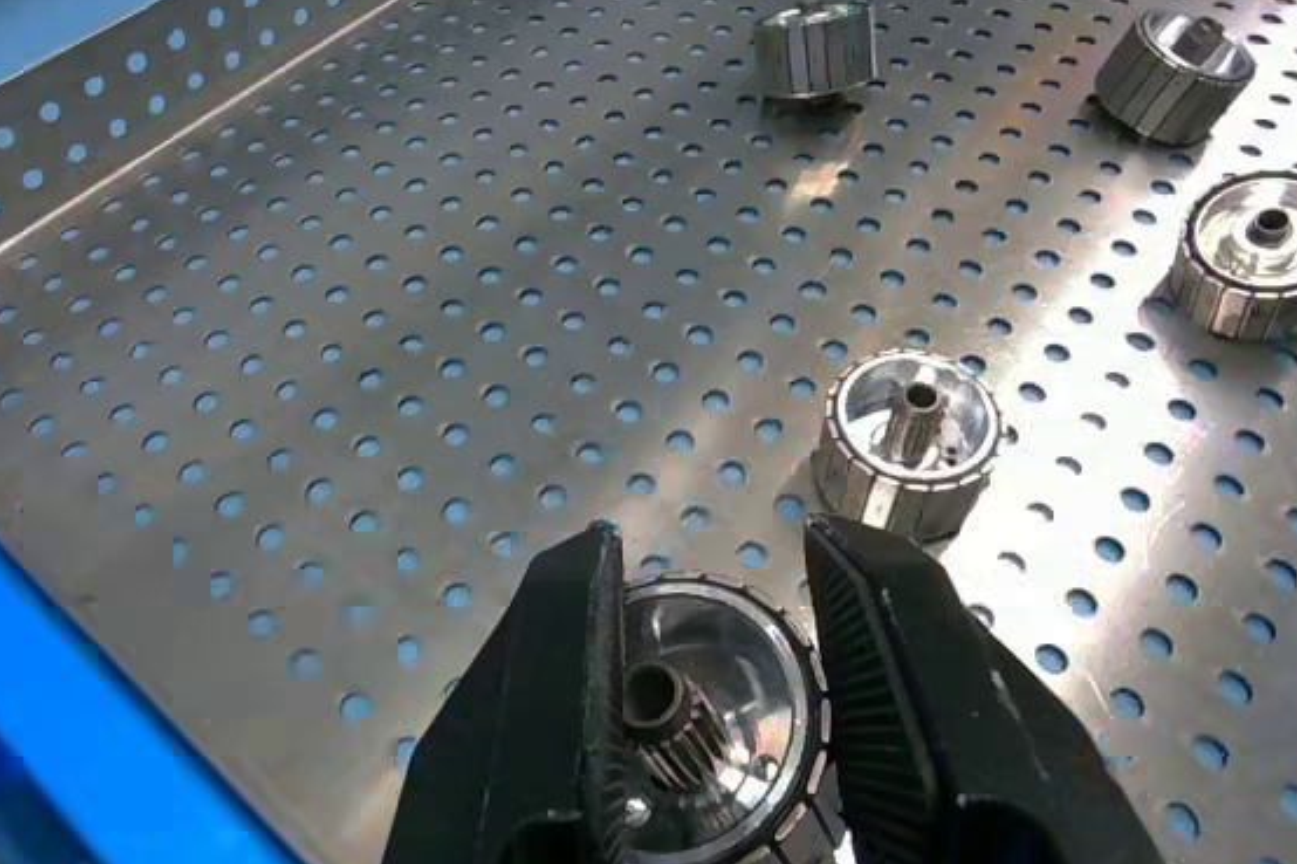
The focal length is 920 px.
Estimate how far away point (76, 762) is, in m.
0.125
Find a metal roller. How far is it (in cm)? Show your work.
Position in the image: (1176, 69)
Opposite edges: (1124, 37), (1222, 113)
Size in the image = √((1222 − 1124)² + (113 − 37)²) = 124 px
True size ≈ 3.5 cm
Distance = focal length × true size / size in the image = 920 × 3.5 / 124 = 26.0 cm
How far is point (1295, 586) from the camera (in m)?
0.186
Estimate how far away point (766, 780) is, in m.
0.093
